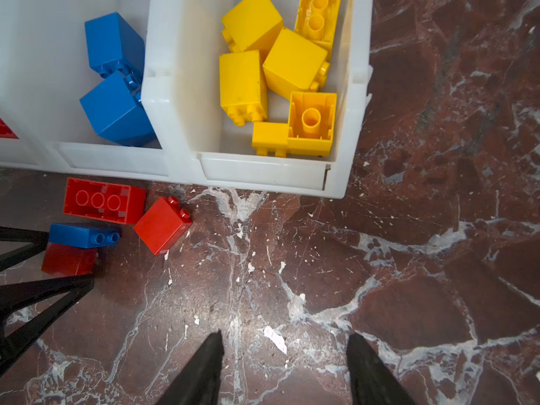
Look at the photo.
If y coordinates were measured upward from the bottom edge of the photo, which of the yellow brick near x=296, y=67 or the blue lego near x=78, y=235 would have the smaller y?

the blue lego

Gust hitting the red lego near x=164, y=223 on its outward-facing side: would it move right or left in the photo?

right

Trading the positions of the red lego near x=164, y=223 and the yellow brick near x=296, y=67, which of them, the red lego near x=164, y=223 or the yellow brick near x=296, y=67, moves to the left?

the yellow brick

After mirroring the image left-to-right, would the yellow brick near x=296, y=67 sit to the right or left of the blue lego near x=78, y=235?

left

If paint floods the photo upward from the bottom, does the blue lego near x=78, y=235 stay clear of it longer than the yellow brick near x=296, y=67?

no

